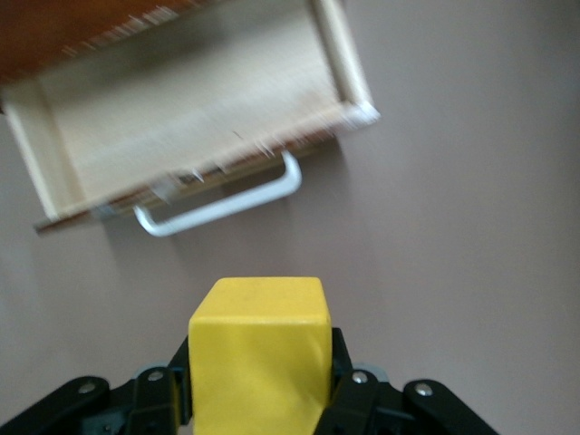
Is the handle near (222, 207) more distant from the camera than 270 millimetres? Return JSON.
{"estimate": true}

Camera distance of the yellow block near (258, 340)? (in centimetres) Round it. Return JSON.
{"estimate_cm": 12}

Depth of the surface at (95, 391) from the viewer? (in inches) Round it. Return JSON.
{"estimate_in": 4}

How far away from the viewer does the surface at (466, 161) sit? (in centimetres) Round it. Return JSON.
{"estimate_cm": 46}

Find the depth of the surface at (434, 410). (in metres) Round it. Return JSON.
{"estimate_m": 0.10}

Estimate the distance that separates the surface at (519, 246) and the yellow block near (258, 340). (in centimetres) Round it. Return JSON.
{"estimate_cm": 46}

